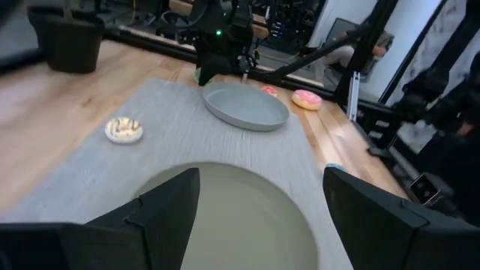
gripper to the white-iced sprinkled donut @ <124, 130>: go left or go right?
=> left
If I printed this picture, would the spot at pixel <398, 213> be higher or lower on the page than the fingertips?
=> lower
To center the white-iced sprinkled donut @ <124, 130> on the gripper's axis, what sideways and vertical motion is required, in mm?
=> 177 left / 51 down
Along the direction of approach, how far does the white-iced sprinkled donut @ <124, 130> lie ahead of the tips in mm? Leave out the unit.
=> 228
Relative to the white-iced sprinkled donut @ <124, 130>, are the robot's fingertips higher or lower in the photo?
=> lower
